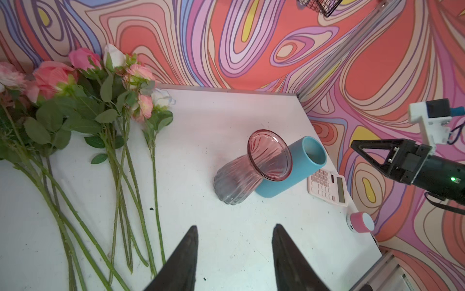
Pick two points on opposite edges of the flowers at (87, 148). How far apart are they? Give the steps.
True size ≈ 40.0 cm
Endpoints: (87, 48), (87, 258)
Size in pixels = 258 - 48 = 210 px
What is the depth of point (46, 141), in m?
0.323
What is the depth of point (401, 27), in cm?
55.0
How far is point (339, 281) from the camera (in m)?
0.475
